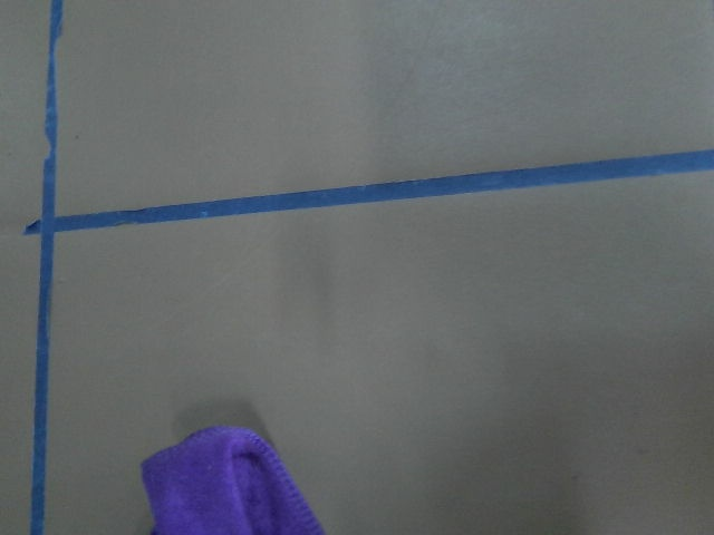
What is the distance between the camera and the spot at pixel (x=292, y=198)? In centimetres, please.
Roughly 30 centimetres.
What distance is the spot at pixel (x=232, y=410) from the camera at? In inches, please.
Roughly 12 inches.
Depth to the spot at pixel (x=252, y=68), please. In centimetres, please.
Maybe 32 centimetres.
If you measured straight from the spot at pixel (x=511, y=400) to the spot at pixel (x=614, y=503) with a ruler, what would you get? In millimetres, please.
approx 66 millimetres
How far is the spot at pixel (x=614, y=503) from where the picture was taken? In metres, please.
Roughly 0.25 metres from the viewpoint.
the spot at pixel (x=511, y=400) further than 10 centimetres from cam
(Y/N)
Y
